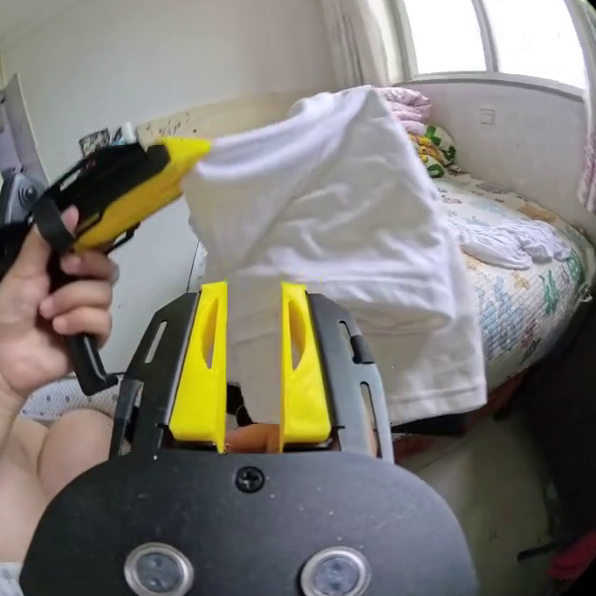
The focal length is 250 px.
Need depth of the spot at pixel (253, 120) from the camera.
[a] 16.6 feet
[b] 10.6 feet
[c] 6.8 feet
[d] 26.0 feet
c
Need depth of the spot at pixel (206, 100) from the camera.
[a] 6.0 feet
[b] 4.2 feet
[c] 8.6 feet
a
Need depth of the spot at pixel (170, 229) from the camera.
[a] 1.4 feet
[b] 0.7 feet
[c] 2.7 feet
c
Need depth of the spot at pixel (224, 97) from the camera.
[a] 0.9 feet
[b] 1.7 feet
[c] 6.1 feet
[d] 3.2 feet
c
Need depth of the spot at pixel (198, 83) from the camera.
[a] 5.6 feet
[b] 4.0 feet
[c] 2.8 feet
[d] 2.0 feet
a
